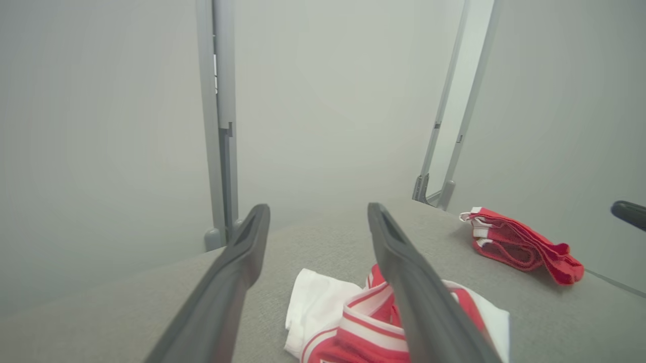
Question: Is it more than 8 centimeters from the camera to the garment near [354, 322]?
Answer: yep

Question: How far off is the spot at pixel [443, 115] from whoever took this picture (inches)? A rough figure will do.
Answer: approx. 45 inches

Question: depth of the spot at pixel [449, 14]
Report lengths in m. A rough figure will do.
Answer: approx. 0.92 meters

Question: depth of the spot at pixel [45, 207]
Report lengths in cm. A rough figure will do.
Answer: approx. 39 centimeters

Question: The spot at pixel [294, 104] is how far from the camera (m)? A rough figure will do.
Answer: approx. 0.65 meters

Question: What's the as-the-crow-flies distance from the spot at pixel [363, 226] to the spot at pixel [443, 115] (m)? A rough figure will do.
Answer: approx. 0.94 meters

